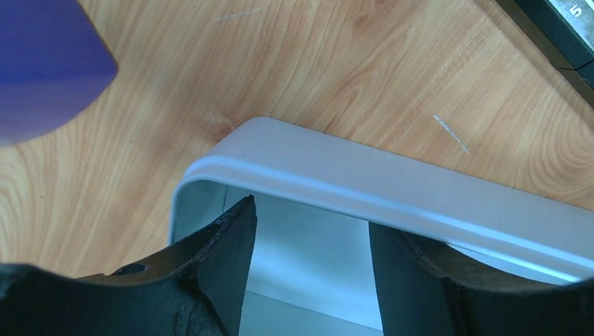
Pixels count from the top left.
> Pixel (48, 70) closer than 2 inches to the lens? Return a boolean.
False
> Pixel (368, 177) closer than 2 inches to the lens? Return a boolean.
False
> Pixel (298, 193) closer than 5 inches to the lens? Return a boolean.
True
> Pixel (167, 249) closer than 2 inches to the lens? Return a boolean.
False
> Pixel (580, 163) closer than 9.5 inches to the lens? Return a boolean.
True
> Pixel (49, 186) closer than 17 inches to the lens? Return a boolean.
True
